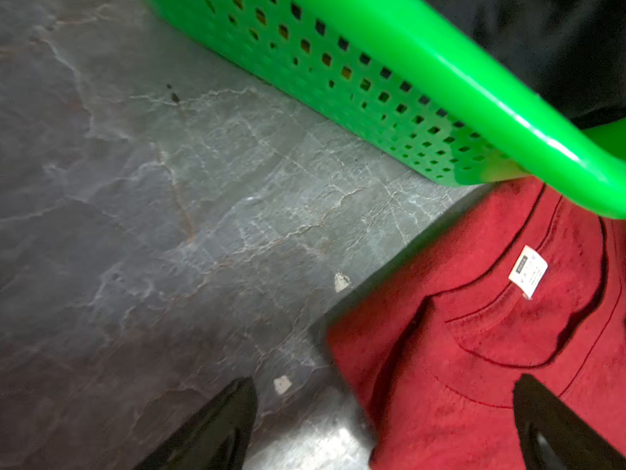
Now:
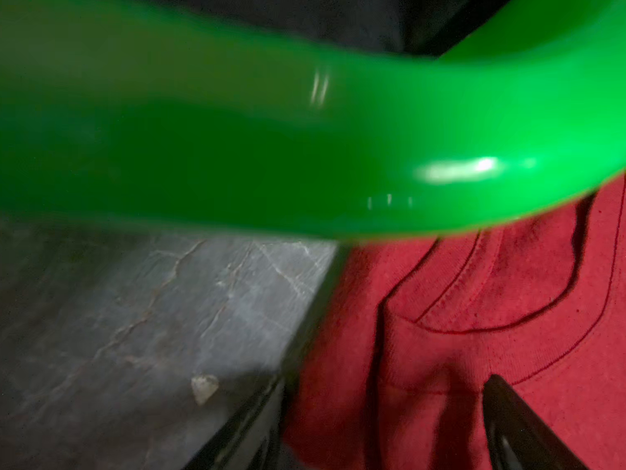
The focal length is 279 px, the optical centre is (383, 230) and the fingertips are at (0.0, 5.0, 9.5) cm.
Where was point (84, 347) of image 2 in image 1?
[282, 228]
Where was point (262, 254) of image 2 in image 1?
[390, 212]
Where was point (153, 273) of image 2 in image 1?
[328, 198]
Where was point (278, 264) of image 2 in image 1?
[398, 222]
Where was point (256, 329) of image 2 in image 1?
[378, 259]
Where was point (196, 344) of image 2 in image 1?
[342, 253]
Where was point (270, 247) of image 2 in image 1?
[396, 210]
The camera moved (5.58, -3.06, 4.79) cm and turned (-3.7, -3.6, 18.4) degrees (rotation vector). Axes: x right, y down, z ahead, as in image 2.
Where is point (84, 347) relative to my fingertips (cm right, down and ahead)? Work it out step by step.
Match in image 1: (282, 228)
Lens distortion: small
Corrected for the turn = (282, 228) rotated by (3.7, 3.6, -18.4) degrees = (303, 239)
Disparity in x = 303 − 84 = 219 px
Pixels from centre = 303 − 383 = -80 px
Depth = (focal length × move right − pixels from centre × move ahead) ÷ disparity = (279 × 5.58 − (-80) × 4.79) ÷ 219 = (1556.82 − (-383.2)) ÷ 219 = 1940.02 ÷ 219 = 8.9 cm
Right of the camera ≈ -9.5 cm
Down from the camera ≈ 3.5 cm
From the fingertips = (right, down, depth) − fingertips = (-9.5, 3.5, 8.9) − (0.0, 5.0, 9.5) = (-9.5, -1.5, -0.6) cm
Would the fingertips close on that exact spot? no
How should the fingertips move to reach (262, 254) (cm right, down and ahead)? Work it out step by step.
Match in image 1: (390, 212)
Lens distortion: small
Corrected for the turn = (390, 212) rotated by (3.7, 3.6, -18.4) degrees = (398, 190)
Disparity in x = 398 − 262 = 136 px
Pixels from centre = 398 − 383 = 15 px
Depth = (focal length × move right − pixels from centre × move ahead) ÷ disparity = (279 × 5.58 − 15 × 4.79) ÷ 136 = (1556.82 − 71.85) ÷ 136 = 1484.97 ÷ 136 = 10.9 cm
Right of the camera = (x − centre x) × depth ÷ focal length = (262 − 383) × 10.9 ÷ 279 = -4.7 cm
Down from the camera = (y − centre y) × depth ÷ focal length = (254 − 230) × 10.9 ÷ 279 = 0.9 cm
From the fingertips = (right, down, depth) − fingertips = (-4.7, 0.9, 10.9) − (0.0, 5.0, 9.5) = (-4.7, -4.1, 1.4) cm
Would the fingertips close on that exact spot? no
